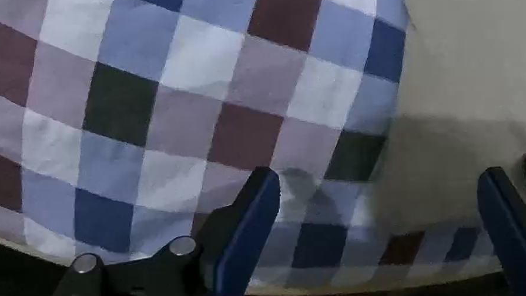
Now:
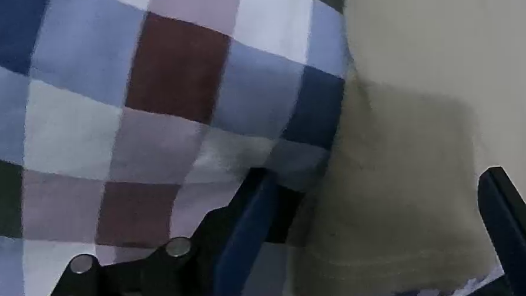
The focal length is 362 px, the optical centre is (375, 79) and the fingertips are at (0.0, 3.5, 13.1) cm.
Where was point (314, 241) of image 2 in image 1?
[383, 176]
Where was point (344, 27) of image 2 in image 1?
out of view
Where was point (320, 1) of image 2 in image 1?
out of view
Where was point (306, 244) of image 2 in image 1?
[377, 179]
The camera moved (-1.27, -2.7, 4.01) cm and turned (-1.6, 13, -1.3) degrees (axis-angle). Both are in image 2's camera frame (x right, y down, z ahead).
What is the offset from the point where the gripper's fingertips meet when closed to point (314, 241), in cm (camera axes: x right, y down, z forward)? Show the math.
Same point in image 1: (383, 176)
Lens distortion: too large to triangulate
Depth by eye ≈ 11.7 cm
Right of the camera ≈ -2.1 cm
Down from the camera ≈ 5.7 cm
From the fingertips = (right, down, depth) - fingertips = (-2.1, 5.7, 11.7) - (0.0, 3.5, 13.1) = (-2.1, 2.2, -1.4) cm
Between the fingers? maybe
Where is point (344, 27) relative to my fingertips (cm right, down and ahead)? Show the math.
Same point in image 1: out of view, so can't triangulate
Depth by eye ≈ 12.6 cm
Right of the camera = (x - centre x) * depth / focal length = (344 - 375) * 12.6 / 362 = -1.1 cm
Down from the camera = (y - centre y) * depth / focal length = (27 - 79) * 12.6 / 362 = -1.8 cm
From the fingertips = (right, down, depth) - fingertips = (-1.1, -1.8, 12.6) - (0.0, 3.5, 13.1) = (-1.1, -5.3, -0.5) cm
Between the fingers? no
